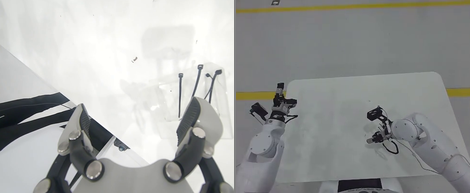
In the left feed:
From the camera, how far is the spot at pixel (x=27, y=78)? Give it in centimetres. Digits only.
198.6
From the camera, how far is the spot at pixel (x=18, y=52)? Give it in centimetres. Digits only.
35.3
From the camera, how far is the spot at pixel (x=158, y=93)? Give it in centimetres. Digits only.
17.2
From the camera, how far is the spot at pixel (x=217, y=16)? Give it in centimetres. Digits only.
10.0
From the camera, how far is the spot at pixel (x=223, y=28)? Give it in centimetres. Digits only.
10.0
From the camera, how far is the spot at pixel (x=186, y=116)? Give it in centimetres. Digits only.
8.6
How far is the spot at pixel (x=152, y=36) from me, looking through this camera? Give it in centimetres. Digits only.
14.5
